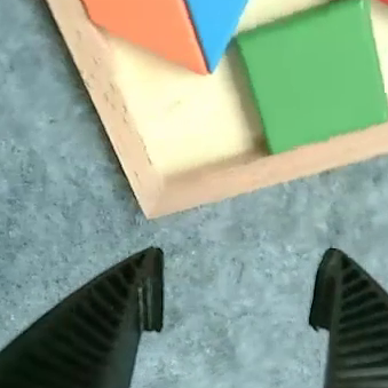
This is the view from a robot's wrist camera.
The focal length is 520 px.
The true width of the green square at <315, 71> is 3.4 centimetres.
